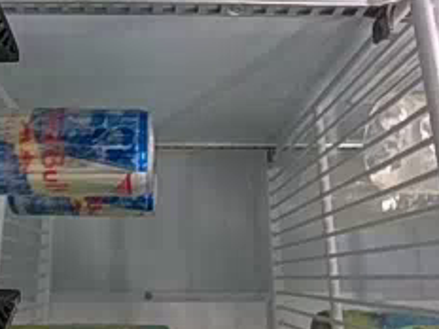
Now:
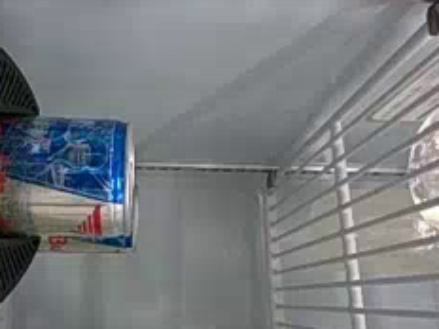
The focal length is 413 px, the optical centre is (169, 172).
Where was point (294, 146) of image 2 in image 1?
[287, 127]
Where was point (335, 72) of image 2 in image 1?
[313, 68]
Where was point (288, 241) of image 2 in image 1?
[283, 206]
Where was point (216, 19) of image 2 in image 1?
[214, 34]
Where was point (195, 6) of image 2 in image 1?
[198, 25]
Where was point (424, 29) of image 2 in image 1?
[371, 39]
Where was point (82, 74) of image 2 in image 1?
[111, 75]
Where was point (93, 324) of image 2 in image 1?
[121, 280]
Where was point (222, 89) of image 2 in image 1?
[223, 83]
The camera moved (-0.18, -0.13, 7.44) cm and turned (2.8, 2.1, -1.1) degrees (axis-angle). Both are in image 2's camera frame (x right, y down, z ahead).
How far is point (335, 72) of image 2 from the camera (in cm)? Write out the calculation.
In image 1: (313, 68)
Lens distortion: small
With the camera's turn undone = (313, 68) rotated by (-2.8, -2.1, 1.1) degrees = (297, 93)
Shift in x = 297 - 335 = -38 px
Pixels from centre = 297 - 169 = 128 px
Depth = (focal length * move right - pixels from centre * move ahead) / shift = (413 * (-0.18) - 128 * 7.44) / (-38) = (-74.34 - 952.32) / (-38) = -1026.66 / (-38) = 27.0 cm
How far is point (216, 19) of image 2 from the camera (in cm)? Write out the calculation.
In image 1: (214, 34)
Lens distortion: small
With the camera's turn undone = (214, 34) rotated by (-2.8, -2.1, 1.1) degrees = (201, 57)
Shift in y = 57 - 19 = 38 px
Pixels from centre = 57 - 172 = -115 px
Depth = (focal length * move down - pixels from centre * move ahead) / shift = (413 * (-0.13) - (-115) * 7.44) / 38 = (-53.69 - (-855.6)) / 38 = 801.91 / 38 = 21.1 cm
